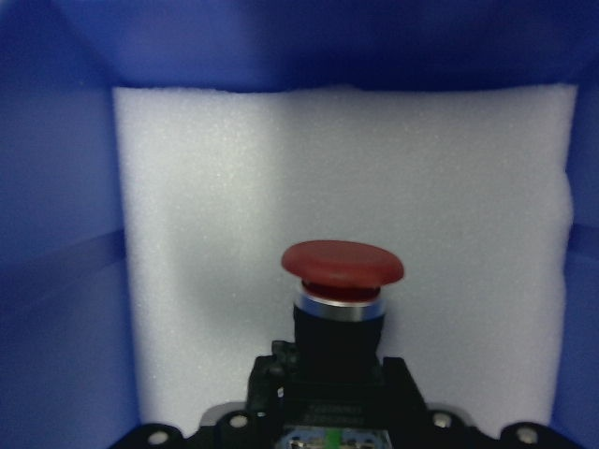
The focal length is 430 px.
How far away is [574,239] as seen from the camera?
0.165 metres

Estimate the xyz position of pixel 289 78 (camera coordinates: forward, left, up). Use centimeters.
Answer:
(15.7, 0.4, 5.4)

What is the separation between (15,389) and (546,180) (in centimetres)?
18.7

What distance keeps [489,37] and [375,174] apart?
0.192 feet

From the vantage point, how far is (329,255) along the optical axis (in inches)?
5.74

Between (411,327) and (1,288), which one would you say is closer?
(1,288)

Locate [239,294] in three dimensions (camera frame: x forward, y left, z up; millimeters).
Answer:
(173, 25, -27)

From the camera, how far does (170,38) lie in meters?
0.139

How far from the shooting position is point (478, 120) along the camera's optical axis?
0.162 metres

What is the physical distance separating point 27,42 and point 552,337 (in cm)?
20.6

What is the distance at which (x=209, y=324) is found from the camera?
0.175 meters

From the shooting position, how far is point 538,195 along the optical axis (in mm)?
166

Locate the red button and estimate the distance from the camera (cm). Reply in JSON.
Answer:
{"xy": [343, 263], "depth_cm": 14.1}

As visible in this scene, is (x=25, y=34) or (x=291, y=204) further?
(x=291, y=204)

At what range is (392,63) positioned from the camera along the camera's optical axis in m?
0.151

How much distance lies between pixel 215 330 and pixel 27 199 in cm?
8.6

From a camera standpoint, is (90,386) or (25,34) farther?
(90,386)

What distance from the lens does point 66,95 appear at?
0.134 meters
